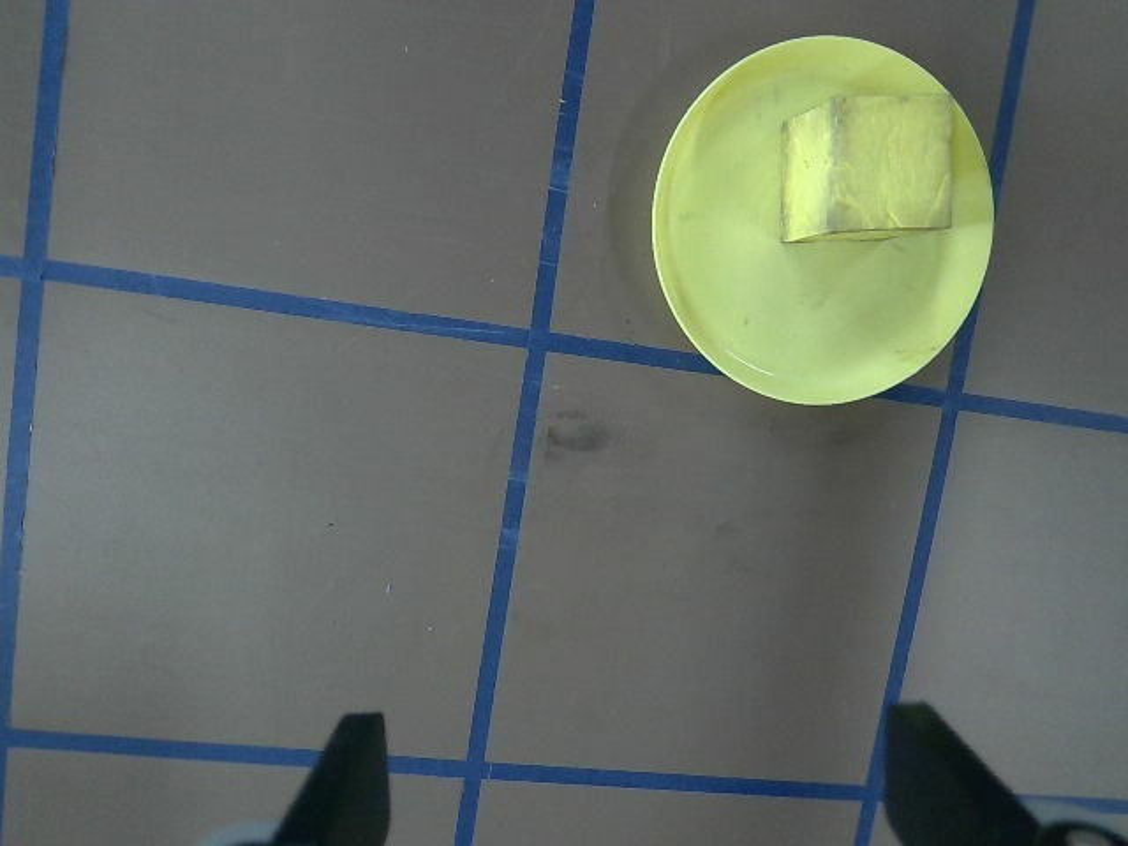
### How wide does the yellow block measure?
a. 32 millimeters
b. 51 millimeters
c. 80 millimeters
c

### How far does the yellow block lie from the point of view of this shot?
a. 371 millimeters
b. 170 millimeters
a

